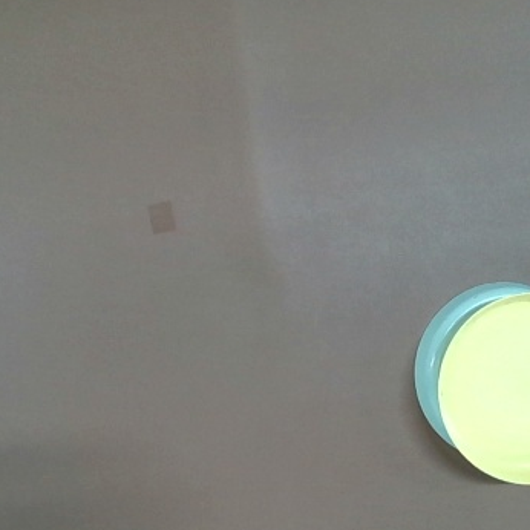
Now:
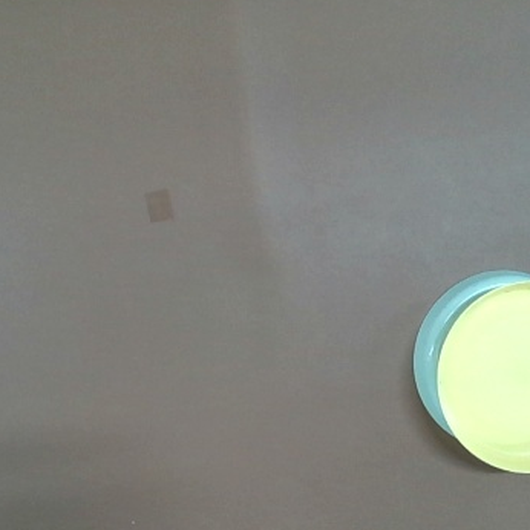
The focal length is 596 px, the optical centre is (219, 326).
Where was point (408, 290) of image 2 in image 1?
[409, 301]
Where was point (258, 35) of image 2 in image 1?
[260, 50]
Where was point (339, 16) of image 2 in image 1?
[340, 30]
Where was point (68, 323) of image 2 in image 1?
[70, 334]
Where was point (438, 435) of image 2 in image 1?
[440, 447]
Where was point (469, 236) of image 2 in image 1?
[470, 248]
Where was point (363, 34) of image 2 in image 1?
[365, 48]
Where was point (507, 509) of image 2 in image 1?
[508, 520]
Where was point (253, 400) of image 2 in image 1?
[255, 411]
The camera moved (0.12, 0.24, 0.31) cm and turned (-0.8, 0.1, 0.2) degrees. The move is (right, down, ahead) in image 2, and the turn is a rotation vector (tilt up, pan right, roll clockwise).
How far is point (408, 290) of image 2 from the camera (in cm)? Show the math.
In image 1: (409, 301)
Lens distortion: small
With the camera's turn undone = (409, 301) rotated by (0.8, -0.1, -0.2) degrees = (408, 292)
Disparity in y = 292 − 290 = 2 px, too small to triangulate
Depth by eye ≈ 59.4 cm
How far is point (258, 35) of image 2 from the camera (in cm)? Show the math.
In image 1: (260, 50)
Lens distortion: small
With the camera's turn undone = (260, 50) rotated by (0.8, -0.1, -0.2) degrees = (258, 40)
Disparity in y = 40 − 35 = 5 px, too small to triangulate
Depth by eye ≈ 58.3 cm
